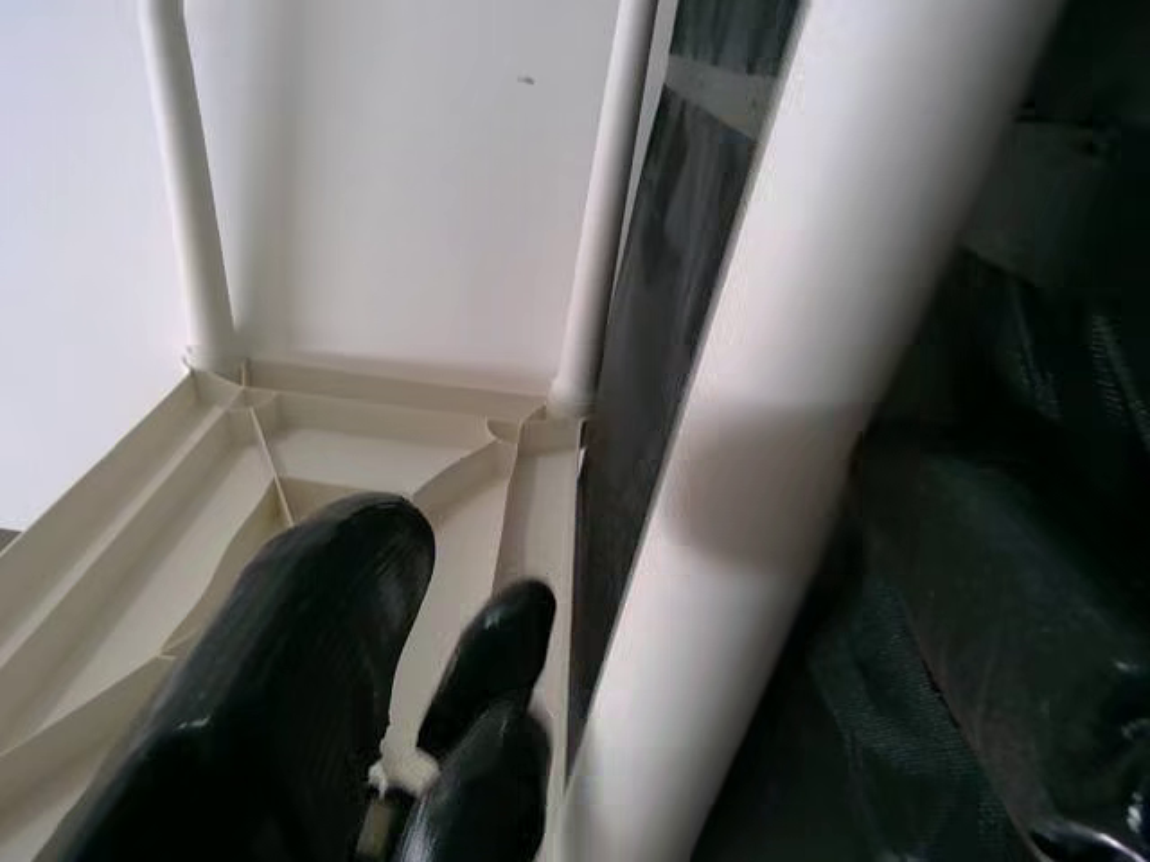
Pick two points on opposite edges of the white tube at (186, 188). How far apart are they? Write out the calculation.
Physical span ≈ 3.4 cm
Edge pixels: (167, 191), (211, 185)
Span in pixels = √((211 - 167)² + (191 - 185)²) = 44 px
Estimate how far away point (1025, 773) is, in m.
0.063
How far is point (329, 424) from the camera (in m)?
0.624
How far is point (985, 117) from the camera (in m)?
0.077
